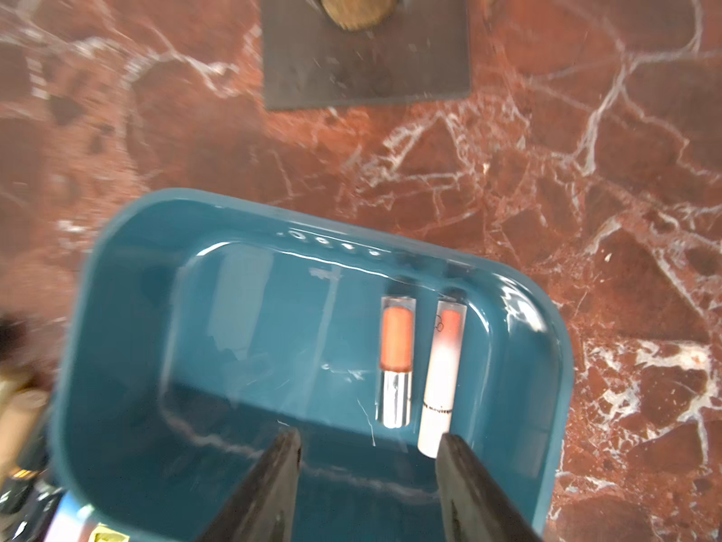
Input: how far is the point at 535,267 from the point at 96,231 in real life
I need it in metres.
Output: Approx. 0.312 m.
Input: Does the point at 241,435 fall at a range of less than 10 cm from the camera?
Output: No.
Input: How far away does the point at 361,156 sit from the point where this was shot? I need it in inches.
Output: Approx. 8.5 in.
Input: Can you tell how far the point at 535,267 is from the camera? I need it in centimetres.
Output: Approx. 21.1 cm.
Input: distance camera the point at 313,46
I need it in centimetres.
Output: Approx. 21.3 cm.
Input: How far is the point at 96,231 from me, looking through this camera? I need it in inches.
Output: Approx. 8.7 in.
